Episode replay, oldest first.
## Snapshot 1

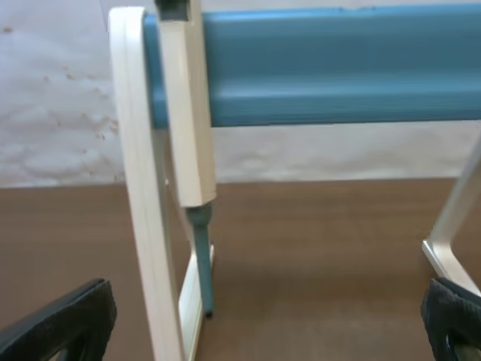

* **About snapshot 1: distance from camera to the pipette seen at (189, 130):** 19.2 centimeters
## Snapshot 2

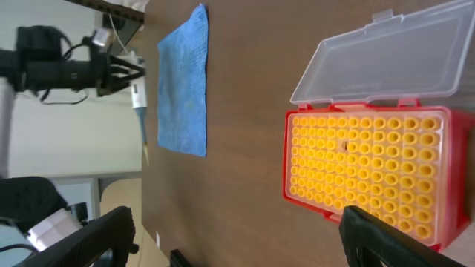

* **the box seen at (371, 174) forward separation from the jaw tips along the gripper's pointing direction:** 6.1 centimeters
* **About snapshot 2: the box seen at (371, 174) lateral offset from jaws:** right 9.1 centimeters
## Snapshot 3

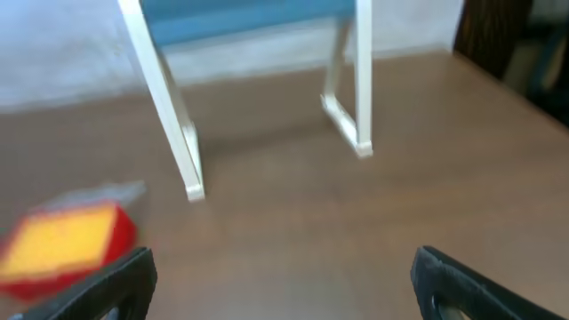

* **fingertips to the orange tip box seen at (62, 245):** 35.2 centimeters
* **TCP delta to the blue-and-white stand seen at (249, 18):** left 4.7 centimeters, up 6.0 centimeters, forward 32.0 centimeters
